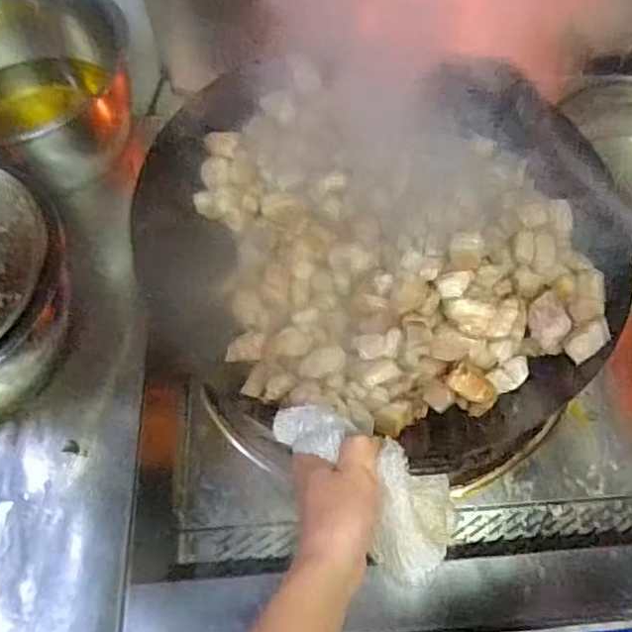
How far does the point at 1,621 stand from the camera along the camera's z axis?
2.047 ft

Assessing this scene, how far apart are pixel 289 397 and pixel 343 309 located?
13.7 cm

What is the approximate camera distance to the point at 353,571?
0.442m

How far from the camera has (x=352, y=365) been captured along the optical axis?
0.630m

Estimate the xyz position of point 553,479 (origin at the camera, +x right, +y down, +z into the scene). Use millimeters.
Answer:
(260, 180, 702)

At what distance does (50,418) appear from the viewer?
757 mm

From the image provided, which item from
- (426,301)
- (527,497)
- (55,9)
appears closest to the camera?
(426,301)

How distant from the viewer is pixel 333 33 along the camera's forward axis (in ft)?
3.332

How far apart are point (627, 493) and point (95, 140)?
0.738m

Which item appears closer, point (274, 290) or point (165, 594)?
point (165, 594)

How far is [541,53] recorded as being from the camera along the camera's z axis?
97.9cm

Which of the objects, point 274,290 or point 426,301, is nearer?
point 426,301

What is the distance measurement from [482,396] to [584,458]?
20.6 centimetres

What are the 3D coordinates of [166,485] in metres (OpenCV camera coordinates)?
(-0.154, 0.178, 0.704)

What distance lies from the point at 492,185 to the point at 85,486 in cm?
51.8

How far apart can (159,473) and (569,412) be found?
456 millimetres

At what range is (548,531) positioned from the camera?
0.684m

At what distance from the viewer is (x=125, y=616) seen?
2.053 feet

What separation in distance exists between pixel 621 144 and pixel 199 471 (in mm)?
705

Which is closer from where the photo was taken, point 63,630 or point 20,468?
point 63,630

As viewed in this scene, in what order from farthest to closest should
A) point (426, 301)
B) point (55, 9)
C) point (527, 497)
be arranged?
point (55, 9), point (527, 497), point (426, 301)

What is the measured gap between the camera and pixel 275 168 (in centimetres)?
72.2

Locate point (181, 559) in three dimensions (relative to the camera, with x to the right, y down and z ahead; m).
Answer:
(-0.135, 0.248, 0.680)
